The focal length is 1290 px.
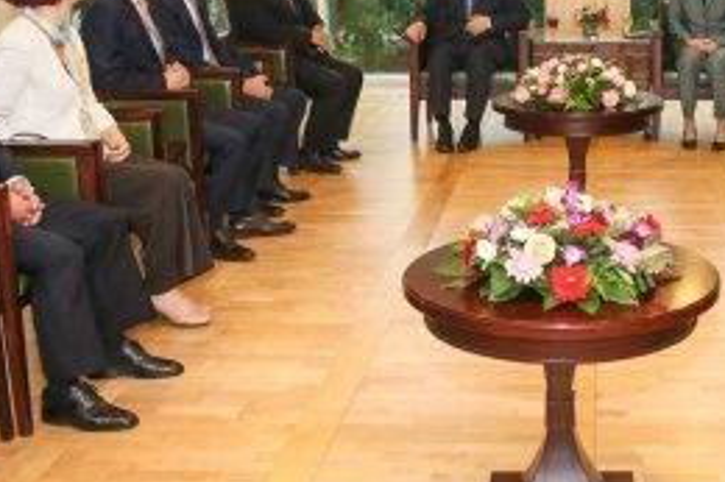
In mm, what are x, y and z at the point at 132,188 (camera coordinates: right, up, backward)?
(-856, 204, -5045)

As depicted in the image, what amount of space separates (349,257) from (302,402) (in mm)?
1686

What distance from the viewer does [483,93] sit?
27.2ft

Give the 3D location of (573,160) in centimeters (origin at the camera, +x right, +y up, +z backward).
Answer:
(104, 40, -630)

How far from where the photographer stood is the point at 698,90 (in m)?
8.47

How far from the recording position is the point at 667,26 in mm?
8408

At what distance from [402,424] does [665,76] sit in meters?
4.94

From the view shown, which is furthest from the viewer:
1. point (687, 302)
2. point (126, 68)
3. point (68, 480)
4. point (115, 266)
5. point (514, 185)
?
point (514, 185)

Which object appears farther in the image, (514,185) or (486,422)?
(514,185)

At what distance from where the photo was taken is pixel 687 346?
4645 mm

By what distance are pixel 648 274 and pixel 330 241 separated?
10.5 feet

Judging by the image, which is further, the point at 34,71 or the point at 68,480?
the point at 34,71

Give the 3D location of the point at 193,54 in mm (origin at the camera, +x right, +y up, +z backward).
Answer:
(-851, 960, -6768)

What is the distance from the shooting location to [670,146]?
812 cm

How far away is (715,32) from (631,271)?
17.4 feet

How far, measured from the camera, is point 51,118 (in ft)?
15.8

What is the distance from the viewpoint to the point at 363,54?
444 inches

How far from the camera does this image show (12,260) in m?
4.09

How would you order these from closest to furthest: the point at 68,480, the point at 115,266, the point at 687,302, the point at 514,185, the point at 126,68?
1. the point at 687,302
2. the point at 68,480
3. the point at 115,266
4. the point at 126,68
5. the point at 514,185

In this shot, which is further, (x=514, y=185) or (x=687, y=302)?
(x=514, y=185)

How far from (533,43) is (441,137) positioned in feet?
3.01

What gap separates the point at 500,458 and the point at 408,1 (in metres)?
7.62

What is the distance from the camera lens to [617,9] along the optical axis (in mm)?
9778
